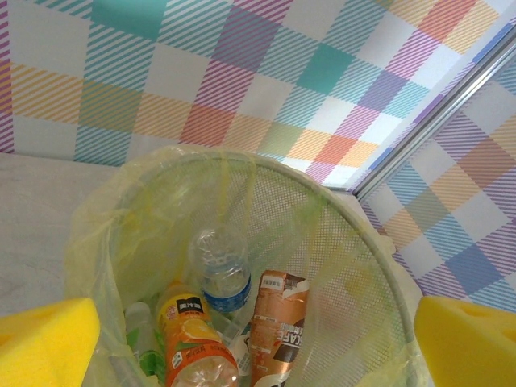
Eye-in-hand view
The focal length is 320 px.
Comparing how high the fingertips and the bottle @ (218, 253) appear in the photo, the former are lower.
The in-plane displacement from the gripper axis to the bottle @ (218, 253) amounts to 4.1 centimeters left and 15.2 centimeters down.
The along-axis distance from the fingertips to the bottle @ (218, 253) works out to 23.5 centimeters.
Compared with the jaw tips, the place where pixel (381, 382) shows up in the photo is lower.
